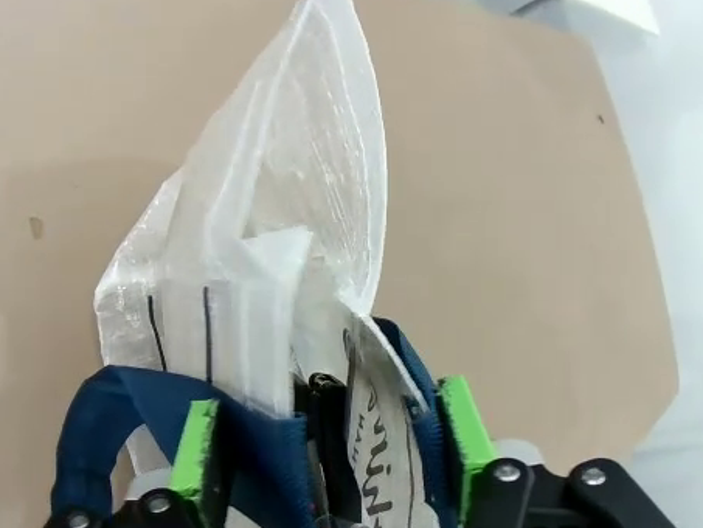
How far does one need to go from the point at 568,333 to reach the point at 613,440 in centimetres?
17.7

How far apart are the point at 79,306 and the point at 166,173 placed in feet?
0.342

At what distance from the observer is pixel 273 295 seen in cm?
13.6

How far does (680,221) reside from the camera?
50.39 inches

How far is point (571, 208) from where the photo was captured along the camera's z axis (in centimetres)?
67.2

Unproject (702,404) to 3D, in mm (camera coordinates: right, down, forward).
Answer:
(956, 380, 1289)

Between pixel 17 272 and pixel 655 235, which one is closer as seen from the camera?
pixel 17 272

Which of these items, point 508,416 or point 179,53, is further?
point 508,416

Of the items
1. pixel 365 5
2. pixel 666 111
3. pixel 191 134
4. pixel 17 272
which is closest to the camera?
pixel 17 272

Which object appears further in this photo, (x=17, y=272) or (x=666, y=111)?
(x=666, y=111)

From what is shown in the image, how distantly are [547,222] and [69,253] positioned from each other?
20.13 inches

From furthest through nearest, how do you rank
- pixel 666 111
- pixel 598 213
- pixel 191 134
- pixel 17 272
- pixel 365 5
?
pixel 666 111, pixel 598 213, pixel 365 5, pixel 191 134, pixel 17 272

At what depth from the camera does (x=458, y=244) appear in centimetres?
51.8

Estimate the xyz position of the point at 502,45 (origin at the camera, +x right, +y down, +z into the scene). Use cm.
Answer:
(18.4, -27.0, 64.0)

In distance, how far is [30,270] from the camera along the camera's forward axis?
0.287m

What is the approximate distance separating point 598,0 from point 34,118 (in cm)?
105.5

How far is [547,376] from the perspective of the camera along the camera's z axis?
0.573 metres

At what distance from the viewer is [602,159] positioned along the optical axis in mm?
770

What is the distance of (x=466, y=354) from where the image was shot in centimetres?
49.6

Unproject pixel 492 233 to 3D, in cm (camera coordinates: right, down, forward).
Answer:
(14.3, -3.1, 55.5)

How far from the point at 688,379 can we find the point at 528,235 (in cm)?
107.7

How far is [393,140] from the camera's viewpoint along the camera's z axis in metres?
0.486

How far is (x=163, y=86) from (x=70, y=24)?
0.080 m
